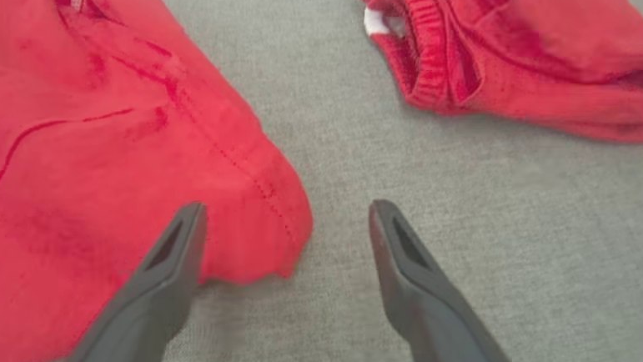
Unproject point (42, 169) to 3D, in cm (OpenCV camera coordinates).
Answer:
(-11.1, -0.5, 15.4)

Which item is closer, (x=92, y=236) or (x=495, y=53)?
(x=92, y=236)

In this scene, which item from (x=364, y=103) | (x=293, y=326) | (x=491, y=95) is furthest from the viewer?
(x=364, y=103)

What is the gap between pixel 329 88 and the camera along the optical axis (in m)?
0.215

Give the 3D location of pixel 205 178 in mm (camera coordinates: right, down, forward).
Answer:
(-45, -1, 157)

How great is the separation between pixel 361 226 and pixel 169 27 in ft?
0.470

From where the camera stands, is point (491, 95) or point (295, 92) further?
point (295, 92)

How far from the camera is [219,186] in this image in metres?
0.152

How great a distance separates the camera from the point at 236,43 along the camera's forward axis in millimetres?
242

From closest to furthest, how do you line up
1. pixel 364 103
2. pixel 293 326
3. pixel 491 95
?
pixel 293 326 < pixel 491 95 < pixel 364 103

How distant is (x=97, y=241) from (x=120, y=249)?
11 millimetres

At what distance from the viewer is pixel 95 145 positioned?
162 mm

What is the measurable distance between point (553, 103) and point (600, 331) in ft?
0.305

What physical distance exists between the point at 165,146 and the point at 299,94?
7.5 cm

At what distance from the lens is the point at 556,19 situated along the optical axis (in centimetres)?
17.7

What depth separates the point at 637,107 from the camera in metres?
0.176

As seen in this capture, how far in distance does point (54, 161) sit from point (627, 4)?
0.975 ft

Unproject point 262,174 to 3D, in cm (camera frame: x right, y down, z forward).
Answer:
(-2.3, -0.3, 15.6)

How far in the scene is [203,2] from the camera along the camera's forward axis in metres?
0.278

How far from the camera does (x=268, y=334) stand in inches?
5.56

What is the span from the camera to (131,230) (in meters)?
0.147

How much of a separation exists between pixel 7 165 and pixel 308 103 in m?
0.136

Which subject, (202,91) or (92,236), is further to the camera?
(202,91)
